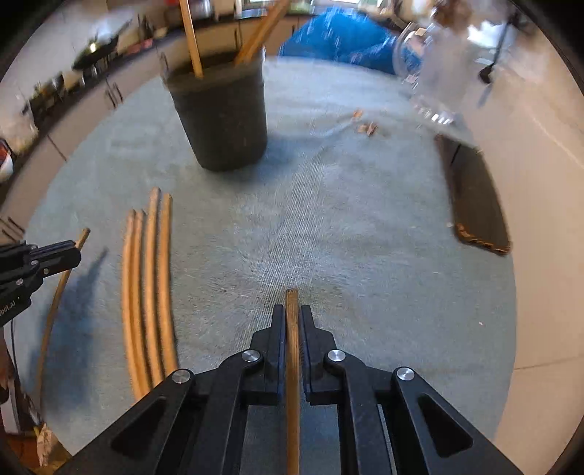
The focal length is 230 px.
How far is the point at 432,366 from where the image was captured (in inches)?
4.60

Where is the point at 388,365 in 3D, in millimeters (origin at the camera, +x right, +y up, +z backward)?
(65, -73, -121)

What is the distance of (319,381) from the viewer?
7.0 centimetres

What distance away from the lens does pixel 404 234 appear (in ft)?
0.528

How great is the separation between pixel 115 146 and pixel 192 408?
1.200 ft

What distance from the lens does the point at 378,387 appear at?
0.064m

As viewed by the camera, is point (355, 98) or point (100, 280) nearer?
point (100, 280)

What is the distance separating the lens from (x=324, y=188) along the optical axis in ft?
0.593

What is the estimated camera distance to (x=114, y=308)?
5.51 inches

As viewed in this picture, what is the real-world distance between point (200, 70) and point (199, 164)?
0.108 m

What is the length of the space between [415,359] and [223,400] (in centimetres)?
12.7

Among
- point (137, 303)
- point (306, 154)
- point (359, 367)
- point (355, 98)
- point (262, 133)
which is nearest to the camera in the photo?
point (359, 367)

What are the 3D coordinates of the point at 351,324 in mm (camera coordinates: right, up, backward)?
(40, -46, -135)

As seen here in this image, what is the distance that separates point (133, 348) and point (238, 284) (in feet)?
0.311

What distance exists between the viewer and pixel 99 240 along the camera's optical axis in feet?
0.551

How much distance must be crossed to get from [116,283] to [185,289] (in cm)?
7.3

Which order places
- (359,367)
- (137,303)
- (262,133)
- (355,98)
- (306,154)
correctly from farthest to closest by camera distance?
1. (355,98)
2. (306,154)
3. (262,133)
4. (137,303)
5. (359,367)

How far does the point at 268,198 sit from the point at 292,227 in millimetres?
34

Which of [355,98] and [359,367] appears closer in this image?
[359,367]

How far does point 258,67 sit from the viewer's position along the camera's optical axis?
117 mm

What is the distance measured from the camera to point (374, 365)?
0.400 feet

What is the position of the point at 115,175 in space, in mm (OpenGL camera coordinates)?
(-217, 97, -207)

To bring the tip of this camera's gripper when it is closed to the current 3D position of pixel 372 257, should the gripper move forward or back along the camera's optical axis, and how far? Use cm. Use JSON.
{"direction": "forward", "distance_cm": 2.5}

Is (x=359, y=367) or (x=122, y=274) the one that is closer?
(x=359, y=367)

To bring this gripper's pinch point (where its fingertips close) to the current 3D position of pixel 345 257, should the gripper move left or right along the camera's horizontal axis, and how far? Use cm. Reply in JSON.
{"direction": "right", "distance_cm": 3.9}

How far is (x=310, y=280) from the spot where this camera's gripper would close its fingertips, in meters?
0.029

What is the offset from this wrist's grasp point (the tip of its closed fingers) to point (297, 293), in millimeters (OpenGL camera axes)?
(5, 10, -13)
